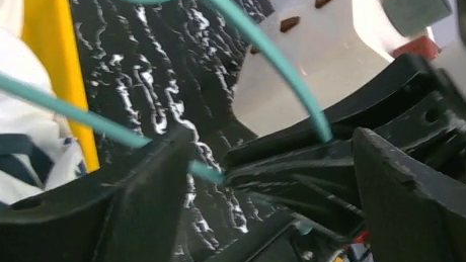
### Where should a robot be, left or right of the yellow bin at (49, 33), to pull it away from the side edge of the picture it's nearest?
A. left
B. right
B

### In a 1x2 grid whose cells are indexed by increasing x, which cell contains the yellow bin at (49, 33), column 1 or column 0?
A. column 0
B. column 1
A

